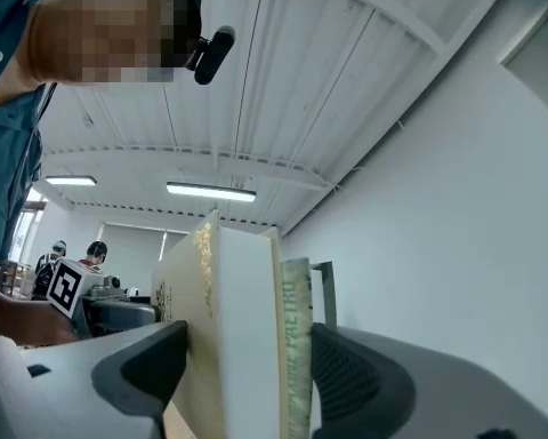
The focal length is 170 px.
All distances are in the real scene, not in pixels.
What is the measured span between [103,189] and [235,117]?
3028mm

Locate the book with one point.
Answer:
(233,353)

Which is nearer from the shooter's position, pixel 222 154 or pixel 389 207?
pixel 389 207

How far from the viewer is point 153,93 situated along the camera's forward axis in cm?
120.2

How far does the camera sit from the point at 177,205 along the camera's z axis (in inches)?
122.59

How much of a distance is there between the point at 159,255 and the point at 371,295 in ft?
12.752

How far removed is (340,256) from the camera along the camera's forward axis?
204.0cm

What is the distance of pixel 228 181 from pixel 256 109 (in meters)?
1.202

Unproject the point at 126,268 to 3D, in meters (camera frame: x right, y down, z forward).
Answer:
(-3.233, 0.999, 2.863)

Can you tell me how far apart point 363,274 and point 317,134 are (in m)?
1.515

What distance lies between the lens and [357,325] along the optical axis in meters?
1.480

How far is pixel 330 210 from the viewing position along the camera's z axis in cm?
244.6

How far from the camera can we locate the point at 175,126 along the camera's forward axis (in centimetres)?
158.1

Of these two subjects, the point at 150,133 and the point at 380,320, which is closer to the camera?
the point at 380,320

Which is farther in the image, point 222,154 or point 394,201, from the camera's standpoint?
point 222,154

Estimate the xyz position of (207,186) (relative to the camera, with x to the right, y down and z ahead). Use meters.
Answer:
(-0.822, -0.421, 2.045)

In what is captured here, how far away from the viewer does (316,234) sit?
2.714 metres

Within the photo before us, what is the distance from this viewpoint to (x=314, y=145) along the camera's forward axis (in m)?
1.913
